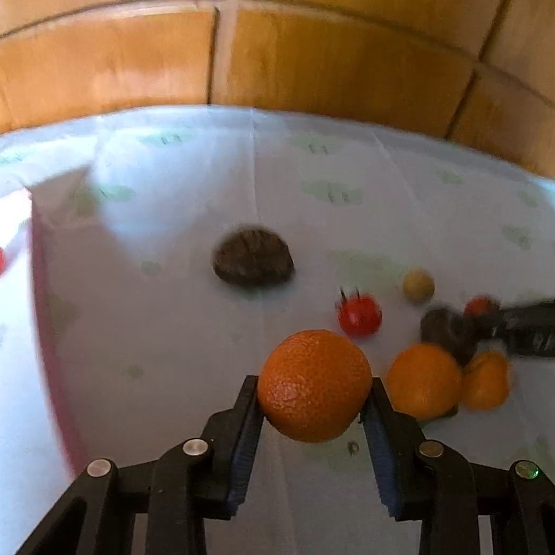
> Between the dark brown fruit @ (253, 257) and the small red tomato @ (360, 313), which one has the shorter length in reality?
The small red tomato.
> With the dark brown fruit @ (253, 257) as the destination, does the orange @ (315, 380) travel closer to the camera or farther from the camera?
Farther.
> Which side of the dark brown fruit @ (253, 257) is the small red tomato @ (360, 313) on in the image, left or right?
Right.
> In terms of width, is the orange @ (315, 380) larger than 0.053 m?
Nope.
